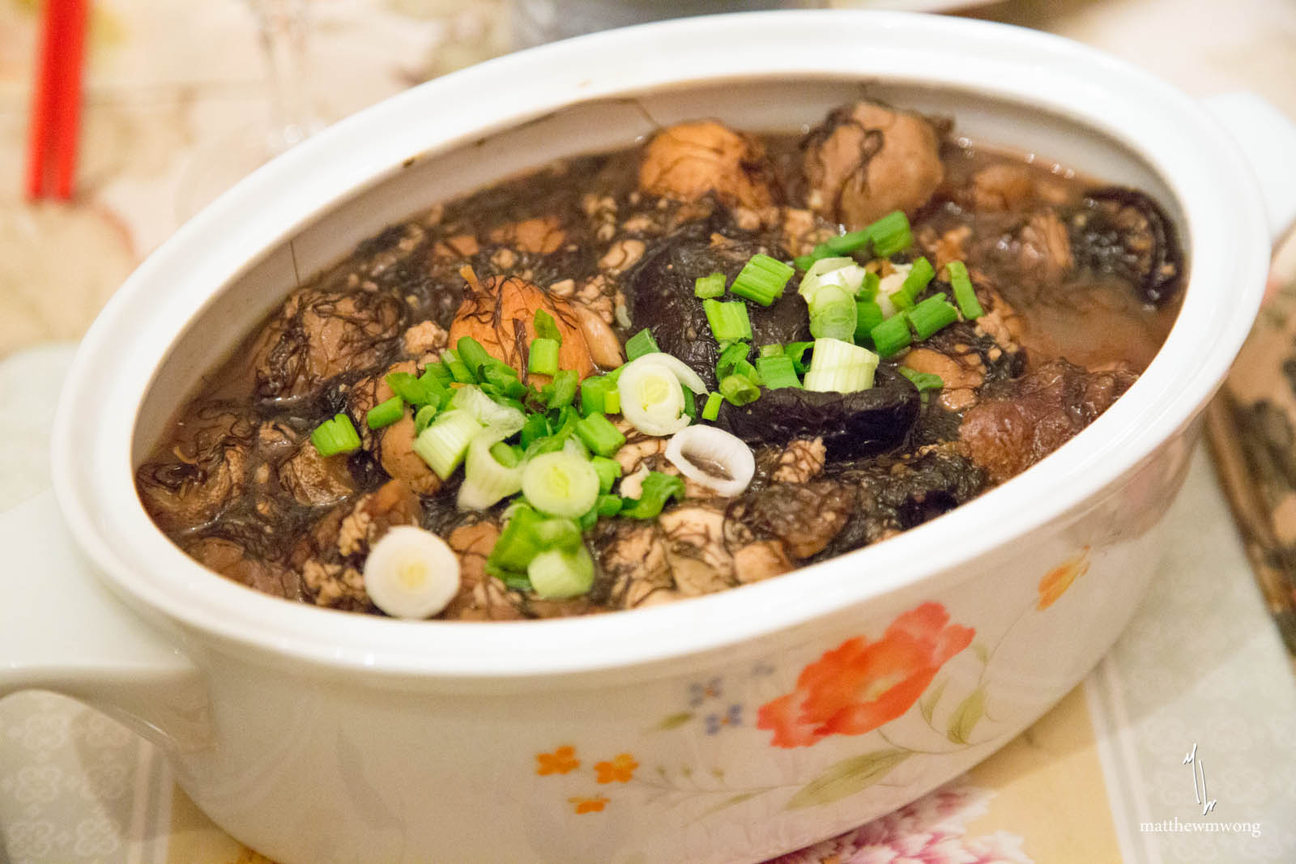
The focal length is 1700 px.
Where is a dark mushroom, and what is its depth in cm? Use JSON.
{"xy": [829, 417], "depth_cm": 35.9}
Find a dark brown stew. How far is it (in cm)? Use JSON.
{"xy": [643, 274], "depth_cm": 39.3}
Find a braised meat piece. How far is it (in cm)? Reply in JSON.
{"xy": [1037, 414], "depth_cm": 36.9}
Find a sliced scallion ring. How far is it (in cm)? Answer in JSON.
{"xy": [411, 572], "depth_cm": 32.9}
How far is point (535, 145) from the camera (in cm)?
42.4
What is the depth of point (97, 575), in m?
0.308
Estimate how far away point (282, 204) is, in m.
0.382
